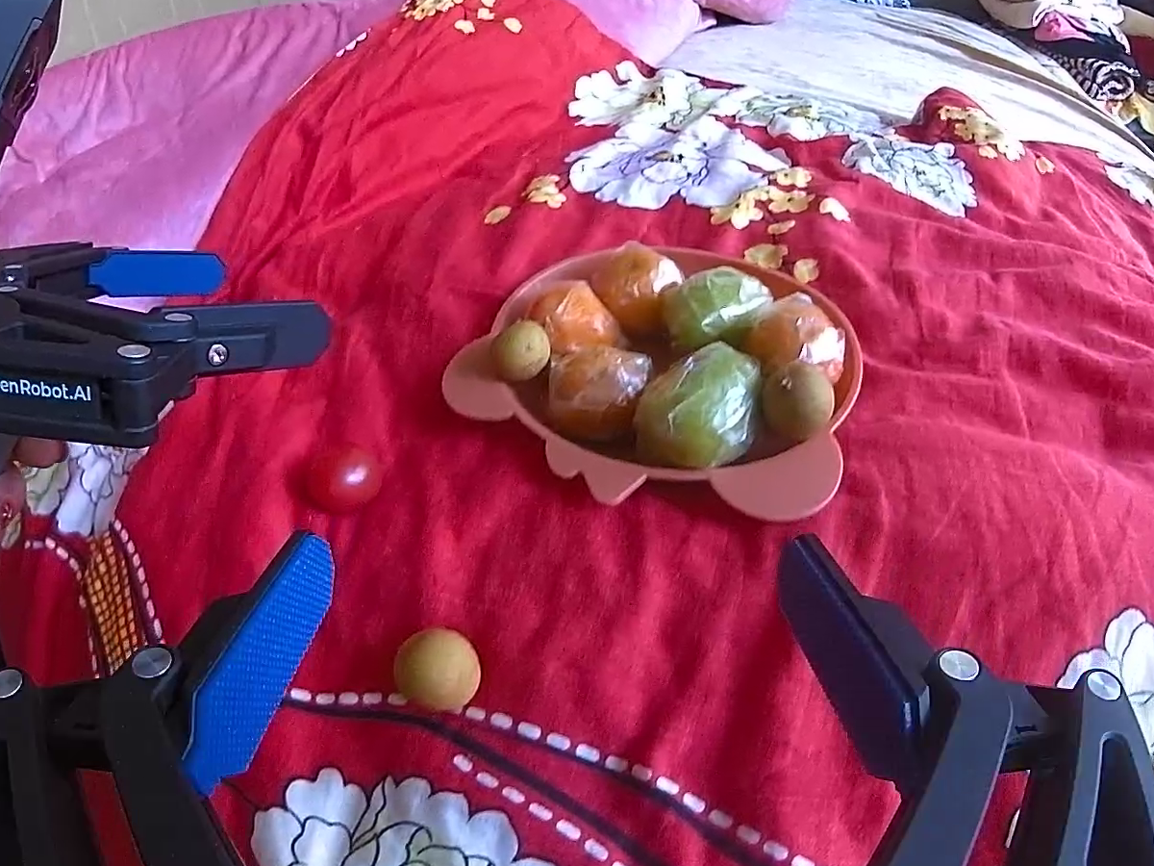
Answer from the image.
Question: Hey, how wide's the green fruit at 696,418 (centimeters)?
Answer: 3.9 cm

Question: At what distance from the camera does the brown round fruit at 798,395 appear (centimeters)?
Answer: 18.2 cm

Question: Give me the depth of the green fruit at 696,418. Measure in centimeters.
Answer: 18.3 cm

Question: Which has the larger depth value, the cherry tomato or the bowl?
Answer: the cherry tomato

